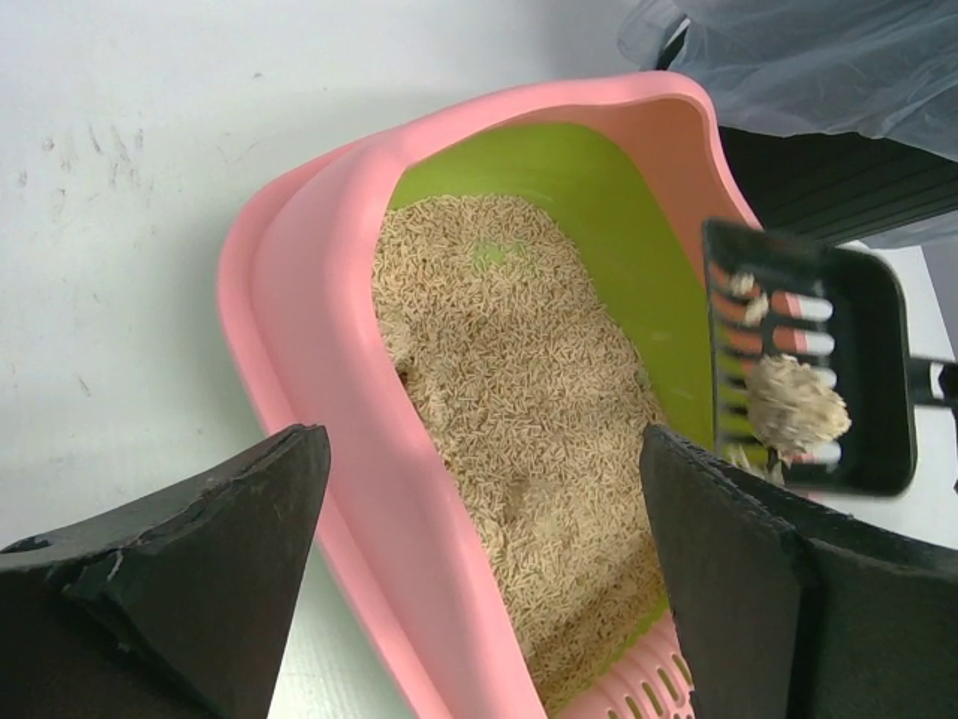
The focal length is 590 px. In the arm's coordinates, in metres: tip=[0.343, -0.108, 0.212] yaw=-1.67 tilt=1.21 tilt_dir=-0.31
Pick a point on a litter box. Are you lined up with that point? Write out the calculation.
Litter box: pixel (617, 156)
Going straight down, the gripper lands at: (404, 458)
Error right in the image: about 0.144 m
Error up in the image: about 0.194 m
Image right, in the arm's axes = (cos(yaw), sin(yaw)) = (cos(-1.67), sin(-1.67)) = (-0.099, -0.995)
Image up, in the arm's axes = (-sin(yaw), cos(yaw)) = (0.995, -0.099)
Move = error right * image right + error up * image up = 0.144 * (-0.099, -0.995) + 0.194 * (0.995, -0.099) = (0.179, -0.162) m
New position = tip + move = (0.343, -0.108) + (0.179, -0.162) = (0.522, -0.270) m
Distance to move = sqrt(0.179^2 + (-0.162)^2) = 0.241 m
Lined up (within 0.02 m)? 0.241 >= 0.02, so no
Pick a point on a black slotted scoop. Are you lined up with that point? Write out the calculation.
Black slotted scoop: pixel (853, 336)
Going straight down, the gripper lands at: (404, 458)
Error right in the image: about 0.177 m
Error up in the image: about 0.057 m
Image right, in the arm's axes = (cos(yaw), sin(yaw)) = (cos(-1.67), sin(-1.67)) = (-0.099, -0.995)
Image up, in the arm's axes = (-sin(yaw), cos(yaw)) = (0.995, -0.099)
Move = error right * image right + error up * image up = 0.177 * (-0.099, -0.995) + 0.057 * (0.995, -0.099) = (0.039, -0.182) m
New position = tip + move = (0.343, -0.108) + (0.039, -0.182) = (0.382, -0.290) m
Distance to move = sqrt(0.039^2 + (-0.182)^2) = 0.186 m
Lined up (within 0.02 m)? 0.186 >= 0.02, so no
